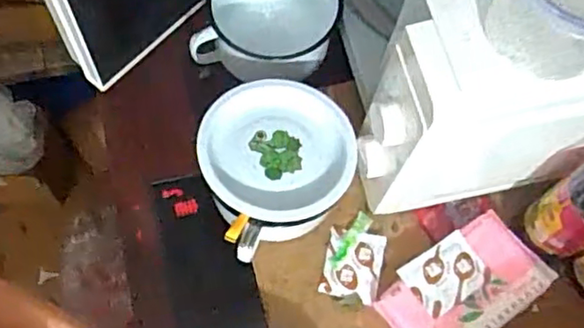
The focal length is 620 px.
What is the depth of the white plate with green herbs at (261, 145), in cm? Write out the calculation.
Edges: (196, 153), (357, 153)
Actual size ≈ 15.9 cm
Size in the image = 357 - 196 = 161 px
Distance = focal length × actual size / size in the image = 620 × 15.9 / 161 = 61.2 cm
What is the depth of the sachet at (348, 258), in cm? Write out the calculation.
Edges: (362, 211), (343, 300)
Actual size ≈ 9.7 cm
Size in the image = √((362 - 343)² + (300 - 211)²) = 91 px
Distance = focal length × actual size / size in the image = 620 × 9.7 / 91 = 66.1 cm
